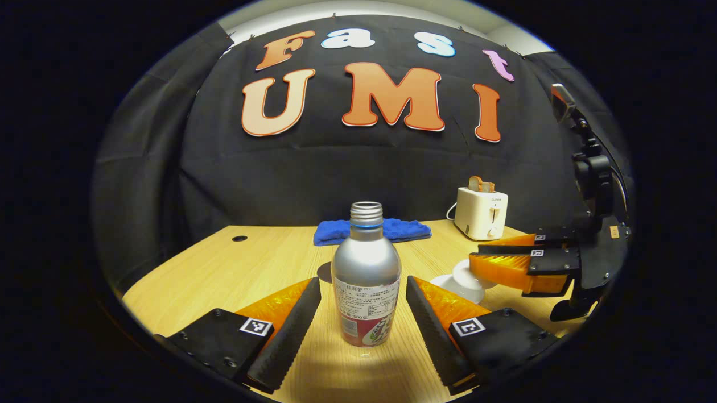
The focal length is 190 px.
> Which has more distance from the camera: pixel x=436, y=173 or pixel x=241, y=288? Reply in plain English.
Comparing pixel x=436, y=173 and pixel x=241, y=288, the more distant object is pixel x=436, y=173.
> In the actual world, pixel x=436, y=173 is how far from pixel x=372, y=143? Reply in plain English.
A straight line from pixel x=436, y=173 to pixel x=372, y=143 would be 25.7 centimeters long.
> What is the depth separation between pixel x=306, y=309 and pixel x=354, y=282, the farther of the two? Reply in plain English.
The extra depth of pixel x=354, y=282 over pixel x=306, y=309 is 2.7 centimeters.
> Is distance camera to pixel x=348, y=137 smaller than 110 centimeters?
Yes
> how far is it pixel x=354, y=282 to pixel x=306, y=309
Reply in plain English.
The vector from pixel x=354, y=282 to pixel x=306, y=309 has a length of 4.4 centimeters.
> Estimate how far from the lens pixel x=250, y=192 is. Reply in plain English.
Relative to the camera, pixel x=250, y=192 sits at a depth of 58.6 centimeters.
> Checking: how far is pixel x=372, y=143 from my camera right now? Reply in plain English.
Pixel x=372, y=143 appears at a camera distance of 55.1 centimeters.
